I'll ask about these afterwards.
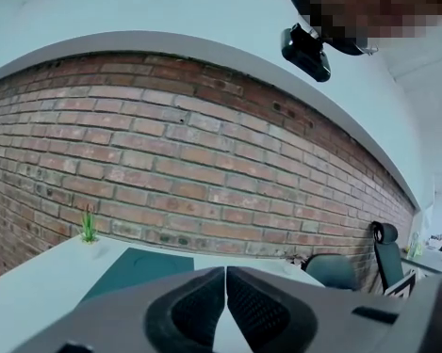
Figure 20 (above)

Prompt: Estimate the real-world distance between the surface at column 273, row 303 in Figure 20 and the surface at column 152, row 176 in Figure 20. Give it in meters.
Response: 0.456

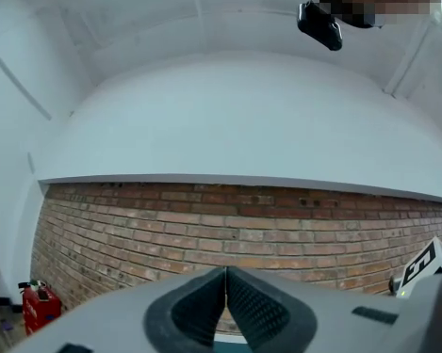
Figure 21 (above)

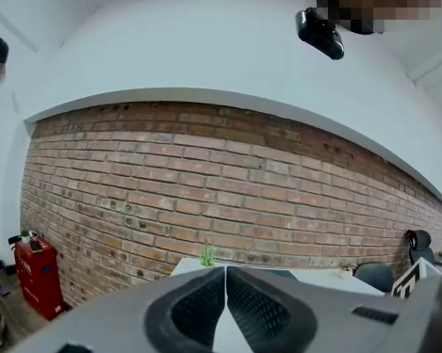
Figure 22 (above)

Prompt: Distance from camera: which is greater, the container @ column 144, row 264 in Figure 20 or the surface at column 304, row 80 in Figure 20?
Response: surface at column 304, row 80 in Figure 20

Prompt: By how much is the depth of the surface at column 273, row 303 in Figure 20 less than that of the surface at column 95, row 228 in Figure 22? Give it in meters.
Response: 0.497

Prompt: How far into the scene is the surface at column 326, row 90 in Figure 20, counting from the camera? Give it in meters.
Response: 0.446

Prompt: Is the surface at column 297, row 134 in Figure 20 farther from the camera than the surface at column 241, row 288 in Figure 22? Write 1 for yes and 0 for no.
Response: 1

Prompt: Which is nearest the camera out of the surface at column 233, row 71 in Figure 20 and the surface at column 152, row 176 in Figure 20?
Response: surface at column 152, row 176 in Figure 20

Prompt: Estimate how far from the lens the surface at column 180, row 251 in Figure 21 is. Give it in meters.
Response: 0.571

